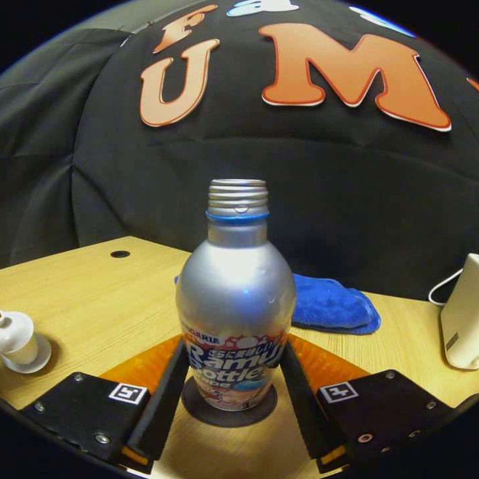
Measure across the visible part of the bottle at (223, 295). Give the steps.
True span ~ 5.5 cm
Opposite edges: (175, 295), (295, 295)
Apparent span = 295 - 175 = 120 px
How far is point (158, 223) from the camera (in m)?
0.572
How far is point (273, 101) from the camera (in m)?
0.311
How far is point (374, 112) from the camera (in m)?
0.231
